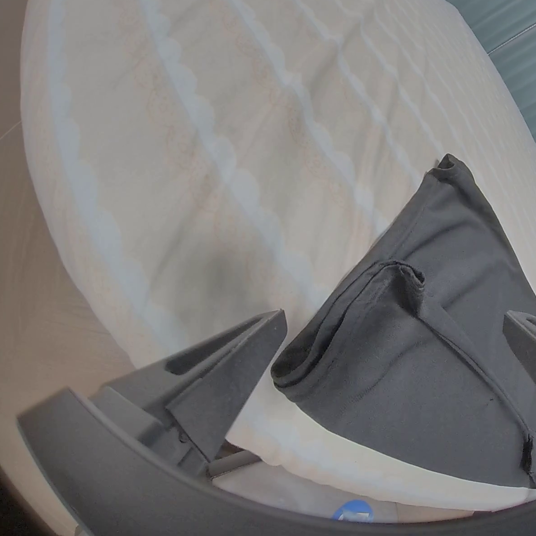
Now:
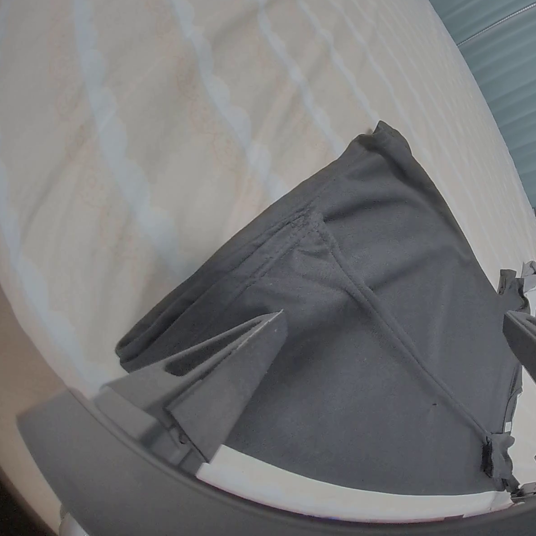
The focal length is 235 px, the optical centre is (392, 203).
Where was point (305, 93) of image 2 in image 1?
[387, 133]
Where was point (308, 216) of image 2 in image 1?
[407, 246]
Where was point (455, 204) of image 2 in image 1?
[503, 221]
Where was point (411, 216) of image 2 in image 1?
[474, 237]
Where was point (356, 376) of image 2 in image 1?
[440, 376]
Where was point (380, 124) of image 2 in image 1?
[449, 157]
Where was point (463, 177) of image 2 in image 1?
[508, 193]
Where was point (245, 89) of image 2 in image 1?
[343, 134]
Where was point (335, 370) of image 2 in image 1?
[427, 371]
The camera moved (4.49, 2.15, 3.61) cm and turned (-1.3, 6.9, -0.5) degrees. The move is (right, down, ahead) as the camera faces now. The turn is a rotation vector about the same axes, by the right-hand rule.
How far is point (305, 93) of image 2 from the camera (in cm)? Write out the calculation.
In image 1: (387, 133)
Lens distortion: too large to triangulate
Estimated depth ≈ 19.0 cm
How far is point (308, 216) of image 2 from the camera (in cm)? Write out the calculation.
In image 1: (407, 246)
Lens distortion: small
With the camera's turn undone = (407, 246) rotated by (1.3, -6.9, 0.5) degrees = (378, 240)
Shift in x = 378 − 308 = 70 px
Pixels from centre = 378 − 392 = -14 px
Depth = (focal length × move right − pixels from centre × move ahead) / shift = (235 × 4.49 − (-14) × 3.61) / 70 = (1055.15 − (-50.54)) / 70 = 1105.69 / 70 = 15.8 cm
